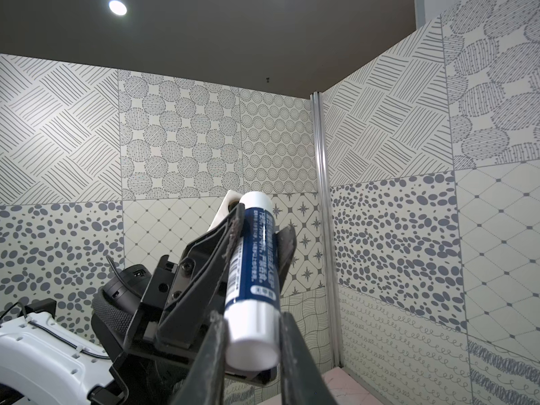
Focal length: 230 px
> How much jaw opening does the glue stick require, in metres? No need to be exact.
Looks like 0.02 meters.
> The glue stick: how long, in metres? No need to be exact.
Approximately 0.09 meters.
> Estimate how far from the lens the glue stick is. (in metres) No need to be exact.
Looks like 0.08 meters.
